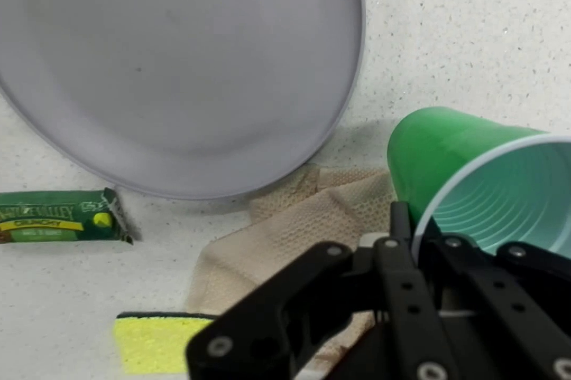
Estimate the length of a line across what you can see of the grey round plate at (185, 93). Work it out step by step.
Physical span ≈ 24.9 cm
Opposite edges: (8, 99), (347, 99)
Apparent span = 347 − 8 = 339 px
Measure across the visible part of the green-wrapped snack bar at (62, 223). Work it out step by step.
Physical span ≈ 4.3 cm
Opposite edges: (62, 241), (63, 191)
Apparent span = √((63 − 62)² + (241 − 191)²) = 50 px
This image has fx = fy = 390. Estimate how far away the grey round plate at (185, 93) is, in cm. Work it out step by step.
Depth = focal length × physical span / apparent span = 390 × 24.9 / 339 = 28.6 cm
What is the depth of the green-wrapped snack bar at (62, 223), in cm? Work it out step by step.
Depth = focal length × physical span / apparent span = 390 × 4.3 / 50 = 33.5 cm
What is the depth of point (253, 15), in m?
0.271
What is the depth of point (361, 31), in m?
0.268
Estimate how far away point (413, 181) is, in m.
0.168
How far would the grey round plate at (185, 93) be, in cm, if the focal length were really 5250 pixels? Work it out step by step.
Depth = focal length × physical span / apparent span = 5250 × 24.9 / 339 = 385.6 cm
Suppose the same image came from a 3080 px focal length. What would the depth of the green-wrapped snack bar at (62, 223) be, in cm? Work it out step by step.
Depth = focal length × physical span / apparent span = 3080 × 4.3 / 50 = 264.9 cm
